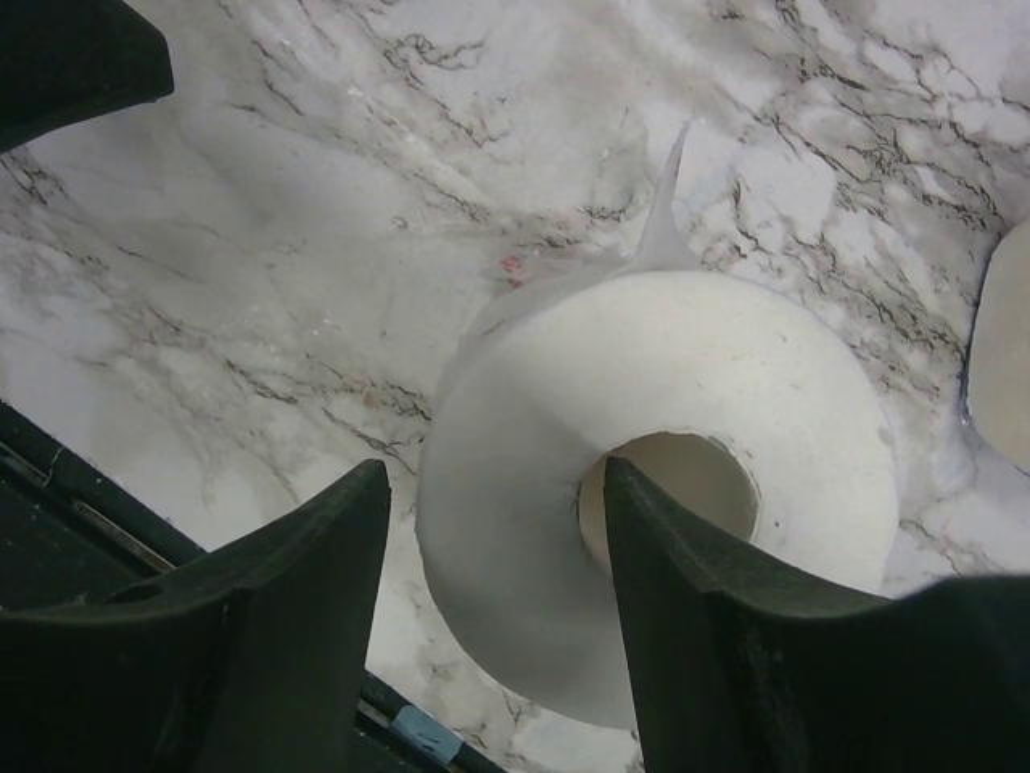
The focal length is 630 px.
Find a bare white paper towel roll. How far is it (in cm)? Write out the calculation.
Pixel: (757, 414)
Edges: (449, 624), (824, 327)
Apparent size = sqrt((824 - 449)**2 + (624 - 327)**2) = 478 px
True size ~ 10.3 cm
Distance = focal length * true size / apparent size = 630 * 10.3 / 478 = 13.6 cm
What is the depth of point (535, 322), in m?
0.13
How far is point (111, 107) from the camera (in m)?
0.12
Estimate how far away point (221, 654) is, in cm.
6.6
